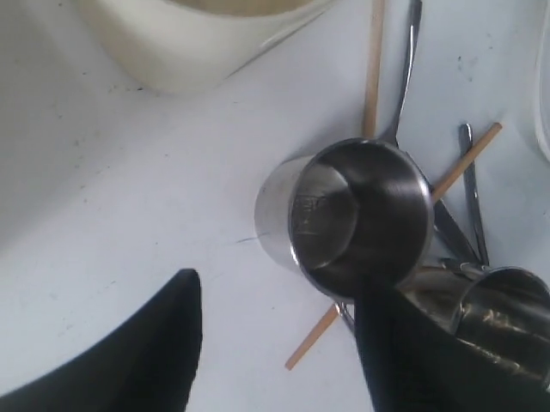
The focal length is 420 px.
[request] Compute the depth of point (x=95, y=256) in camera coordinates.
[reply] approximately 248 mm
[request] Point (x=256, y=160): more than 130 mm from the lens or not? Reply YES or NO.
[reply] YES
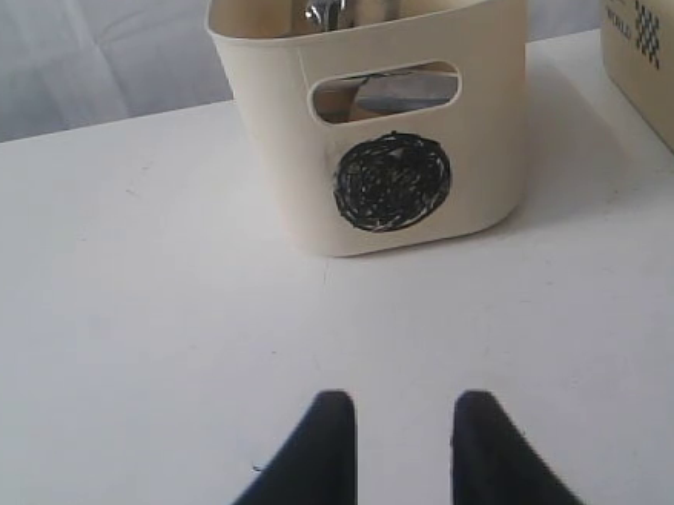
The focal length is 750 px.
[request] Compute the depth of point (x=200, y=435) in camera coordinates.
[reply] approximately 372 mm
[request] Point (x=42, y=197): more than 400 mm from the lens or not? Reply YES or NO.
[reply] YES
